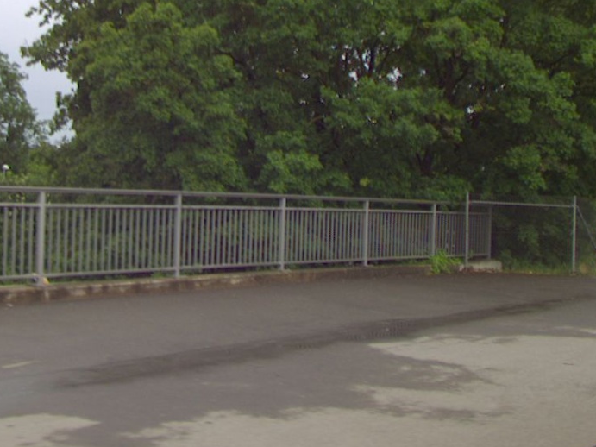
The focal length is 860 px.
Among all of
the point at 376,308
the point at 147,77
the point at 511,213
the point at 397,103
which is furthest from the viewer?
the point at 511,213

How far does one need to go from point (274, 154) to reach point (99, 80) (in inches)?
149

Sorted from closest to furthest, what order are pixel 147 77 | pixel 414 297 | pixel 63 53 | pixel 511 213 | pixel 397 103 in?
pixel 414 297 < pixel 147 77 < pixel 397 103 < pixel 511 213 < pixel 63 53

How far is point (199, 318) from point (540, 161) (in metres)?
10.7

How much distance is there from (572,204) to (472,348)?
44.2 feet

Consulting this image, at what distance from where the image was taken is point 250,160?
64.9 feet

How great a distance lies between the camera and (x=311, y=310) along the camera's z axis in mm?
10524

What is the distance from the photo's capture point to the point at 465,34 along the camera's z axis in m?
16.9

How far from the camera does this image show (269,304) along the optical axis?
1066cm

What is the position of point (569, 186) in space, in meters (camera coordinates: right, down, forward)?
(5.47, -0.75, 19.49)

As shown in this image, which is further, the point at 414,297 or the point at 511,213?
the point at 511,213

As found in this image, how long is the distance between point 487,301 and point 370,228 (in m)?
6.17

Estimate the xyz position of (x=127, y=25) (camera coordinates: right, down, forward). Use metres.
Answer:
(-3.22, -3.63, 15.96)

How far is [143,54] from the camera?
15782 mm

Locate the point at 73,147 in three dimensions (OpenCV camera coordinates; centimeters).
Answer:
(-555, -180, 2074)

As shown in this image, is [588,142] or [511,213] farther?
[511,213]

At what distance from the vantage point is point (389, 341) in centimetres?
847

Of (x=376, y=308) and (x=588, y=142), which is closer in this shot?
(x=376, y=308)

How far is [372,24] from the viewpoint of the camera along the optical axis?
844 inches

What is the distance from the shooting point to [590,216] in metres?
19.6

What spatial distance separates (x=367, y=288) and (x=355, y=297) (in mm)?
1062

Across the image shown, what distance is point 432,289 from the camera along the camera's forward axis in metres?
13.4

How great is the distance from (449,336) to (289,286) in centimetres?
414
